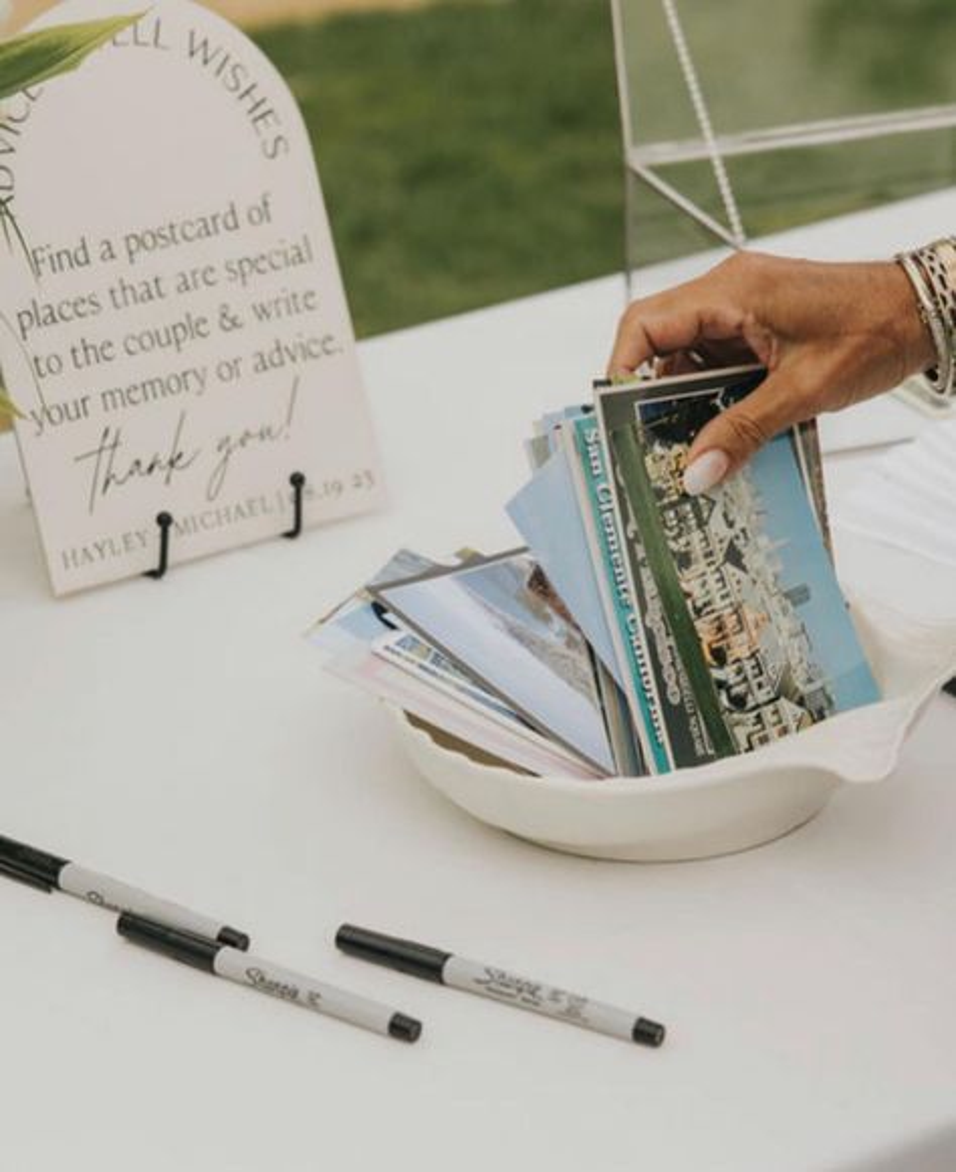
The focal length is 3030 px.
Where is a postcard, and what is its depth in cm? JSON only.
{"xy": [737, 573], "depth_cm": 106.2}
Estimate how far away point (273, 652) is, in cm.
119.5
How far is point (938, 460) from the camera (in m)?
1.295
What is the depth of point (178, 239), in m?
1.247
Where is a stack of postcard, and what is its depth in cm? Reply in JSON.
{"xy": [622, 602], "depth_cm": 105.7}
